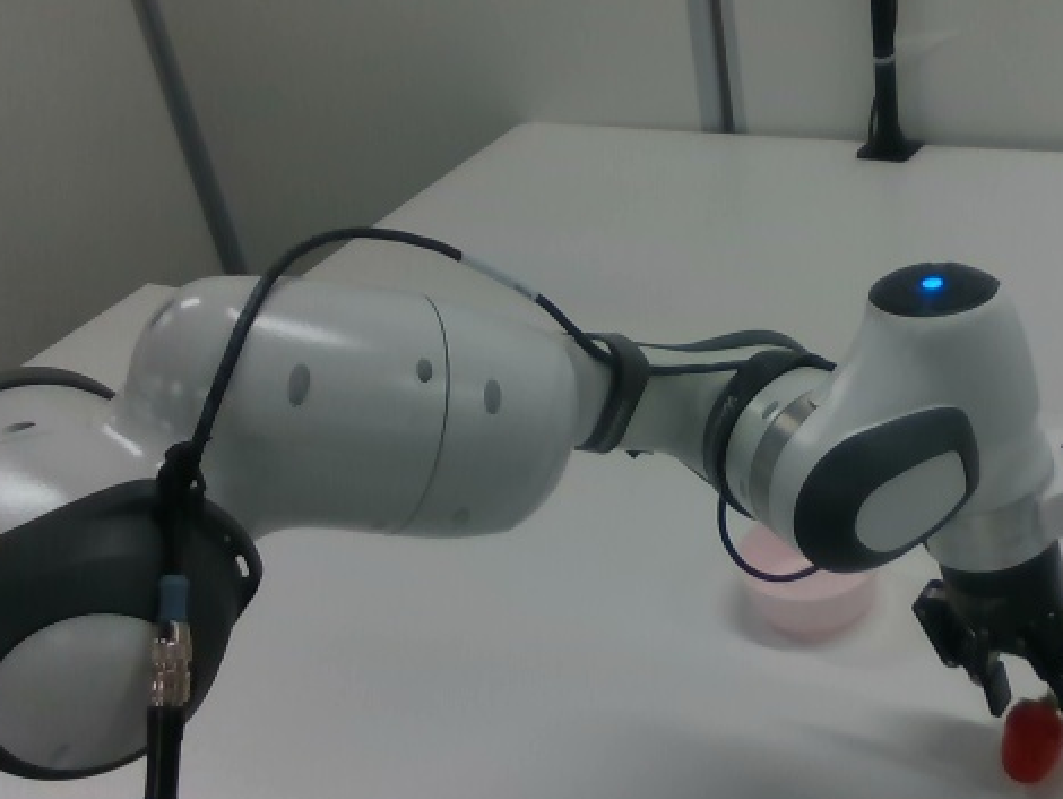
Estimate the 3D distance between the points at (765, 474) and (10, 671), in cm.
38.3
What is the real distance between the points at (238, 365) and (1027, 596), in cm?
49.2
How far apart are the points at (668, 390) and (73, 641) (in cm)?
37.1
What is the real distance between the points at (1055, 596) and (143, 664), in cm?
54.2
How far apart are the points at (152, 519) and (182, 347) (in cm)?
7.2
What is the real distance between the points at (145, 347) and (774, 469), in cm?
32.1
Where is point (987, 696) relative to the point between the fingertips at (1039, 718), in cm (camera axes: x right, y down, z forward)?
-3.6, -1.5, 0.0
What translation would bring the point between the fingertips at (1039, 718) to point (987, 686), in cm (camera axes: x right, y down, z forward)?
-3.7, -2.3, -0.7
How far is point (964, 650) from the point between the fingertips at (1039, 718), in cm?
7.0
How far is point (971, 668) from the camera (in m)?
0.925
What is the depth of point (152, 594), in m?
0.493
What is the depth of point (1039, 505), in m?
0.786
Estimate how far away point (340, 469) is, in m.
0.557
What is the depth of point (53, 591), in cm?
47.6
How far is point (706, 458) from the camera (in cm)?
78.7
